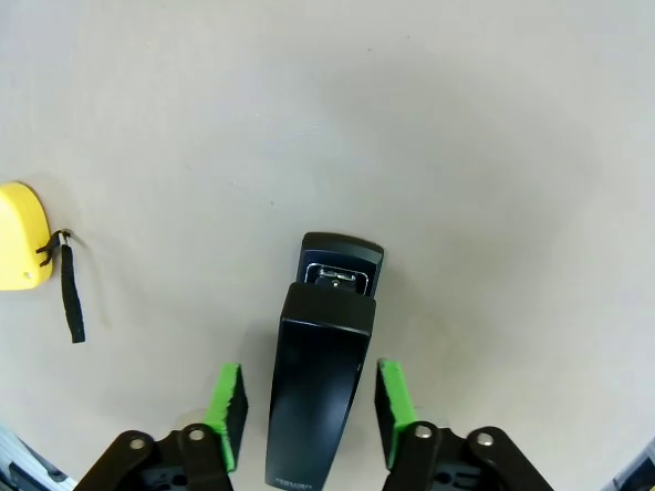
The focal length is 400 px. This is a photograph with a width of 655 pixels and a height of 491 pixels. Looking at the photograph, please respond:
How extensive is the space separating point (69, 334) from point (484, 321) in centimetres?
26.4

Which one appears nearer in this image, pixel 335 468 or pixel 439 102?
pixel 439 102

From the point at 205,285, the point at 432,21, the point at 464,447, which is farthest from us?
the point at 205,285

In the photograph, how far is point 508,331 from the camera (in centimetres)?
16.3

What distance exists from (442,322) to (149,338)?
0.164 metres

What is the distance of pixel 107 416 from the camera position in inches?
10.22

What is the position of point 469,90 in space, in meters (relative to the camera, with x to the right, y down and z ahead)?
(0.053, -0.058, 0.137)

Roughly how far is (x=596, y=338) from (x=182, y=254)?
204 mm

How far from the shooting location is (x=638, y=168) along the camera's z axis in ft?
0.416

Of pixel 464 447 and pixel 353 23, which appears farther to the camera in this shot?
pixel 353 23

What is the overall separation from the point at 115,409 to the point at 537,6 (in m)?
0.345

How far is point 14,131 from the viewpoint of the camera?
0.661 feet

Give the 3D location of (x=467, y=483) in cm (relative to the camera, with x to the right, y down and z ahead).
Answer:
(3.9, 6.5, 9.3)

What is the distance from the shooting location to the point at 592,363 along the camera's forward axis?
0.513 feet

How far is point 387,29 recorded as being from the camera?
0.138 m

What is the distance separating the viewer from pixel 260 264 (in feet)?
0.601

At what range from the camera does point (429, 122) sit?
0.145 meters

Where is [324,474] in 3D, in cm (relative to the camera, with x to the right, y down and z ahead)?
(0.0, 9.2, 14.4)

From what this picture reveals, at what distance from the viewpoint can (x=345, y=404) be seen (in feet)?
0.409

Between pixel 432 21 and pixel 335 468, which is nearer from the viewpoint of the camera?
pixel 432 21

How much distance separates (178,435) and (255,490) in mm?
183

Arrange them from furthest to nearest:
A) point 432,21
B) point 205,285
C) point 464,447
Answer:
point 205,285, point 432,21, point 464,447

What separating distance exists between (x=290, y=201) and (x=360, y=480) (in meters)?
0.163
